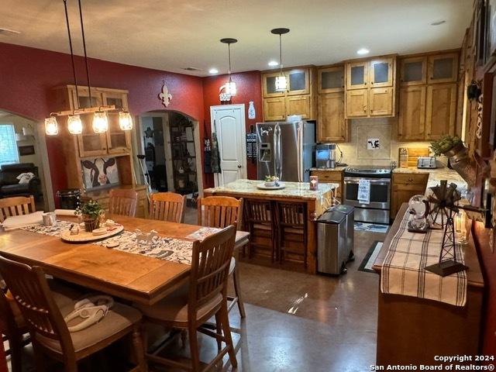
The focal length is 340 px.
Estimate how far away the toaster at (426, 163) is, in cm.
531.2
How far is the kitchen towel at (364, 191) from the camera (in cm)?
543.8
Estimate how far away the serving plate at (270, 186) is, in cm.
402.0
